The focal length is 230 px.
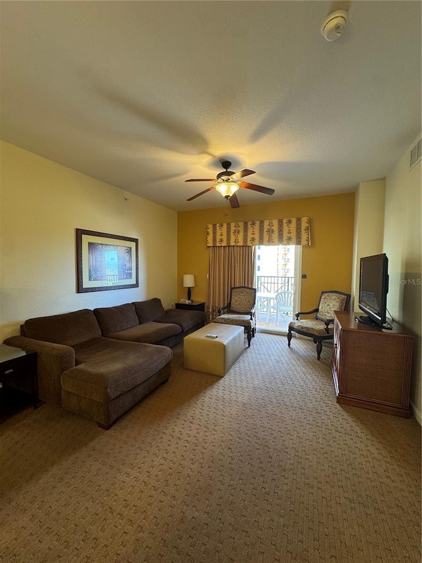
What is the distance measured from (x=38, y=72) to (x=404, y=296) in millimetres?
3844

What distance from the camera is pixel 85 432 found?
78.4 inches

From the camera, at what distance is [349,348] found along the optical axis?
238 cm

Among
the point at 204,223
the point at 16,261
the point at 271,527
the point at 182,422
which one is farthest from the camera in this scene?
the point at 204,223

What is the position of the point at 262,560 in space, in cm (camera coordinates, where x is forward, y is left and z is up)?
(114, -25, -137)

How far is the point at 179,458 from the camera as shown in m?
1.74

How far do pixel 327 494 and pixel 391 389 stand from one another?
4.31ft

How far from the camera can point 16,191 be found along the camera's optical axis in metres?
2.68

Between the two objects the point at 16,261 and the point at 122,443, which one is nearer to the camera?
the point at 122,443

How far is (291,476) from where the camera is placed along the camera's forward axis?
160cm

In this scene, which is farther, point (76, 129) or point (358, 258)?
point (358, 258)

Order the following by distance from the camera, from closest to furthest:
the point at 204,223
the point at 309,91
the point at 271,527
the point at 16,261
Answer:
the point at 271,527 → the point at 309,91 → the point at 16,261 → the point at 204,223

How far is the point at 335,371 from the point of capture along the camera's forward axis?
2799 millimetres

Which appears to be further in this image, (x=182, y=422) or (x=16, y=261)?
(x=16, y=261)

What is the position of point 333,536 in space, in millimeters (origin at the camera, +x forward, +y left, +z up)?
(1243, -658, -1362)

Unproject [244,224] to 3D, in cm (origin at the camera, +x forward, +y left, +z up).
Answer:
(496, -71, 121)

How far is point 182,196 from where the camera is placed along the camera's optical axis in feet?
14.6

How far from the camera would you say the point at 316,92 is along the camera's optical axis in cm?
177

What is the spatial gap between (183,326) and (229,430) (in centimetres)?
231

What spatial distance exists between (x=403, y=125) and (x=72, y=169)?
3.90 meters

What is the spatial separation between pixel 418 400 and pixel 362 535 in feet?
4.81

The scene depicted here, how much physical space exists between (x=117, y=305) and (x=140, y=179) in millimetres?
2107

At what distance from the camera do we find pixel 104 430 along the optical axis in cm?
201
